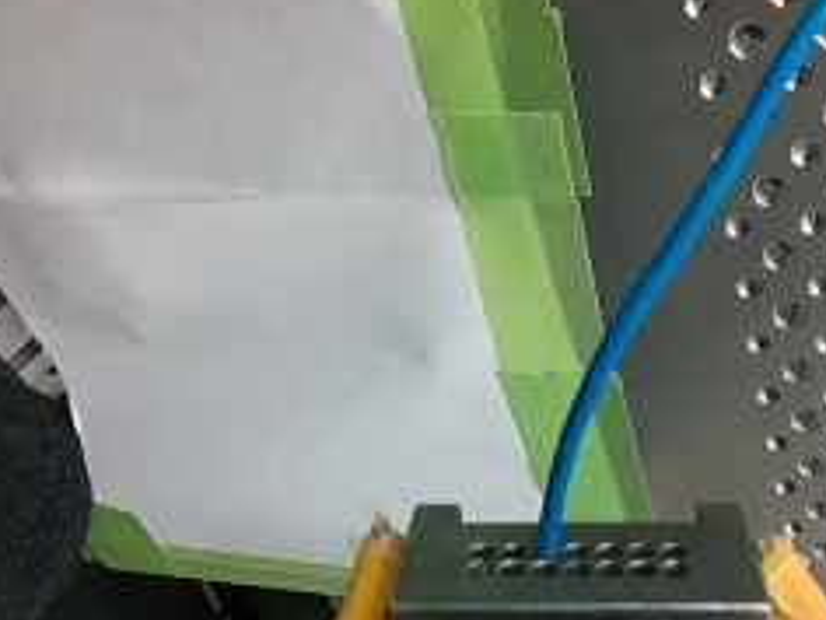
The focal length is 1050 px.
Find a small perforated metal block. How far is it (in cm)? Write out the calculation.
Pixel: (631, 614)
Edges: (393, 595), (764, 595)
Size in pixels = 764 - 393 = 371 px
Actual size ~ 4.0 cm
Distance from the camera = focal length * actual size / size in pixels = 1050 * 4.0 / 371 = 11.3 cm
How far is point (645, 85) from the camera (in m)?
0.265
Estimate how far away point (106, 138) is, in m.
0.363
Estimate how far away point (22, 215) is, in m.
0.420
